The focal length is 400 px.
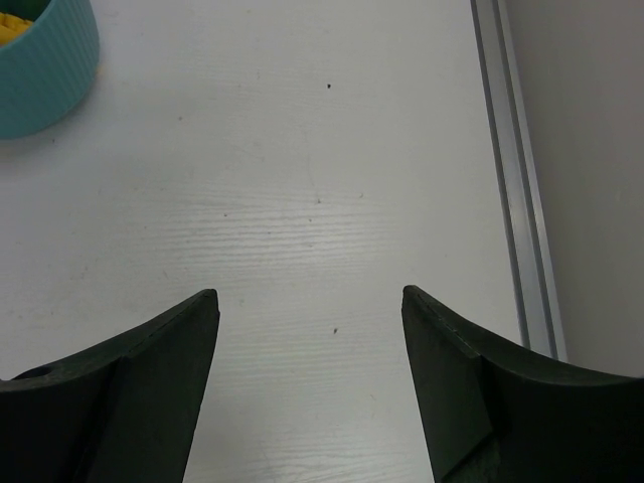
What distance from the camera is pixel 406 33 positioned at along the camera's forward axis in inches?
14.86

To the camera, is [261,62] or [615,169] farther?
[615,169]

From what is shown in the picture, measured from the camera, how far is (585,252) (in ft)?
1.25

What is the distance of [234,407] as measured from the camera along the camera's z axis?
0.902 feet

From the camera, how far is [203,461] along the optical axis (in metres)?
0.26

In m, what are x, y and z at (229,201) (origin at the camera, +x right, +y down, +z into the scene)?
(-0.071, -0.032, 0.301)

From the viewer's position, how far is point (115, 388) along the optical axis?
0.249ft

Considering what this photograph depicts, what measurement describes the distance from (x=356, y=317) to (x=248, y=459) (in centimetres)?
12.6

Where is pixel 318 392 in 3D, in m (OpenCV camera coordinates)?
(-0.004, 0.109, 0.292)

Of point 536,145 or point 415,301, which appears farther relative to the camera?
point 536,145

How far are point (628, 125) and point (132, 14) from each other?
0.42 metres

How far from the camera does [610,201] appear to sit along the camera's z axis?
358 mm

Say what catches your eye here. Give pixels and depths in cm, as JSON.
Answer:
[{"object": "metal rail", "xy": [513, 181], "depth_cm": 38.7}]

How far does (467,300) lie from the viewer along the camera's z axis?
340 millimetres

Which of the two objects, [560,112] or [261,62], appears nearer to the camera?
[261,62]

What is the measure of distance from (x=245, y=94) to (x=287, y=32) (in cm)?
7.3

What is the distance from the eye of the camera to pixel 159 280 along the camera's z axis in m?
0.28
